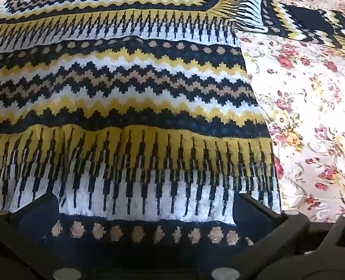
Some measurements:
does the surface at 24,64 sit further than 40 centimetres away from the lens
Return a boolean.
False
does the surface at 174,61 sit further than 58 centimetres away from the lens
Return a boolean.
False
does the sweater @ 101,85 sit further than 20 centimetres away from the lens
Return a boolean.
True
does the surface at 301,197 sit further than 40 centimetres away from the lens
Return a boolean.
False
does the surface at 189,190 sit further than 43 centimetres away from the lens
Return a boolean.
False
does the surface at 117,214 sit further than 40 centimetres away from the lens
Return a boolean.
False
